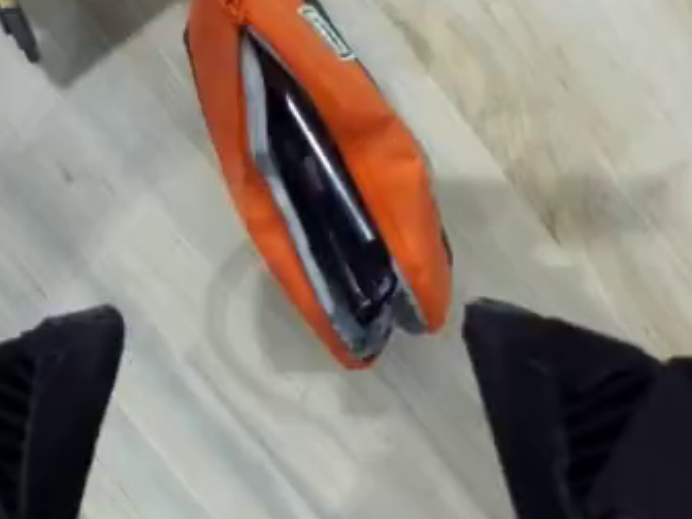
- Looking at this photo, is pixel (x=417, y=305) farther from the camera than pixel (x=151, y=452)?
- No
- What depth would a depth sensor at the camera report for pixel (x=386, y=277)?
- ~43.0 cm
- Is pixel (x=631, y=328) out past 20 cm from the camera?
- Yes
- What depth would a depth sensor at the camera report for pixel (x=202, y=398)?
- ~48.0 cm
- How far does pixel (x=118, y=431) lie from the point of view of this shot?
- ~48.4 cm
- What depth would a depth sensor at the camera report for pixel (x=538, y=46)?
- ~44.6 cm
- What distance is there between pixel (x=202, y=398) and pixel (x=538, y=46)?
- ~29.6 cm
